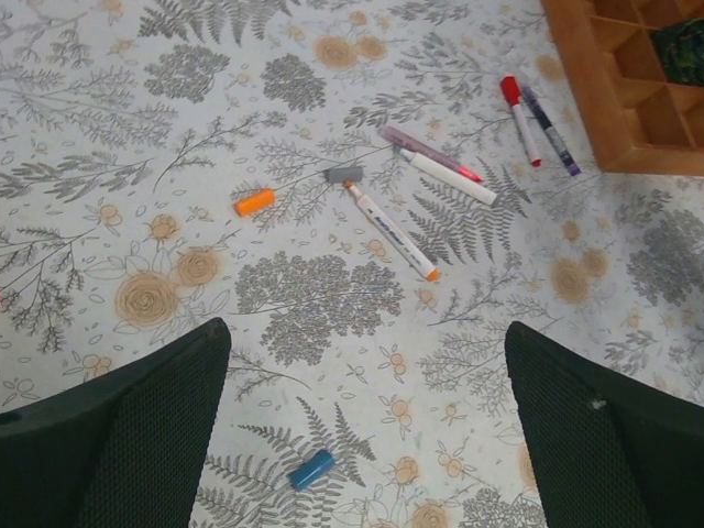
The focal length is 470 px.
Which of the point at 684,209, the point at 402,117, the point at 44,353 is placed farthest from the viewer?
the point at 684,209

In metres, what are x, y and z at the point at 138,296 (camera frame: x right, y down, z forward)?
(-0.147, 0.022, 0.333)

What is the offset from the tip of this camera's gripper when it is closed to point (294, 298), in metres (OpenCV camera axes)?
(-0.049, 0.006, 0.213)

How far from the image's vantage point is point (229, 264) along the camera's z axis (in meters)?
0.358

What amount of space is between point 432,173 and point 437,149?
0.032 meters

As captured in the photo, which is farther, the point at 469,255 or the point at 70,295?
the point at 469,255

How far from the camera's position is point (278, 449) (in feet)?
1.059

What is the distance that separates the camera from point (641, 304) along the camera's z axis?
17.98 inches

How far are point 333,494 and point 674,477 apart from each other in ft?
0.963

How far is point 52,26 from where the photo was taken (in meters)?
0.385

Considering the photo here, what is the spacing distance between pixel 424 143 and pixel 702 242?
34.6 cm

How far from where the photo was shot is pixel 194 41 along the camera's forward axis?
418 millimetres

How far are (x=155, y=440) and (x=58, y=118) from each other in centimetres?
34.8

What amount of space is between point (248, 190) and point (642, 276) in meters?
0.398

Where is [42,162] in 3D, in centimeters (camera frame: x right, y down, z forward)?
(-22.1, -7.3, 34.7)

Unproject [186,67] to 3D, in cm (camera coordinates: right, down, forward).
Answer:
(-13.9, -16.6, 40.7)

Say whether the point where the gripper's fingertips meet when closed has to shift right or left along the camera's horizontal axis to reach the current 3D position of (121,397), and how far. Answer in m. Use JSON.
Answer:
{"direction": "left", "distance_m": 0.048}

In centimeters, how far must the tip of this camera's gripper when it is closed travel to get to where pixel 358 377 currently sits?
21.6

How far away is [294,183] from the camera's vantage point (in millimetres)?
396

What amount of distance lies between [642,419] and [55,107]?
0.420 meters

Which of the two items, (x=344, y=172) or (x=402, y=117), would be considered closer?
(x=344, y=172)

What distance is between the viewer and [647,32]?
544mm

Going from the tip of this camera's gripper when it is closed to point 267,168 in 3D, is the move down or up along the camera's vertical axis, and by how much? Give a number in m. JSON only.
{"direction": "up", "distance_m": 0.099}

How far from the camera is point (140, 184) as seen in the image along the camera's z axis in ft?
1.184

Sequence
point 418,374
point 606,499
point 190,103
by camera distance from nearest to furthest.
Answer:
point 606,499 → point 418,374 → point 190,103

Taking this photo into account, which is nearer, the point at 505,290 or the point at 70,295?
the point at 70,295

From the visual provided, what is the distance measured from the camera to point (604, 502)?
0.273ft
